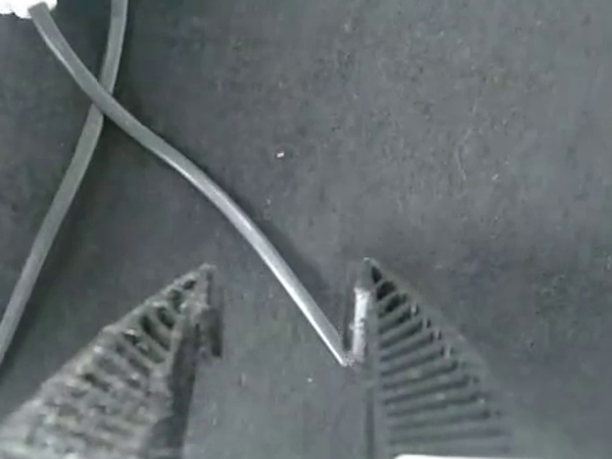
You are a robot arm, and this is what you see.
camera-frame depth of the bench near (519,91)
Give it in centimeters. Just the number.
17.5
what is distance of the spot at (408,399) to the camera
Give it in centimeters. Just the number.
9.5
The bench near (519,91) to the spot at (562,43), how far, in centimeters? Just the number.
1.7
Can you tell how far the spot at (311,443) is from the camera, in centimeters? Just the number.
17.5
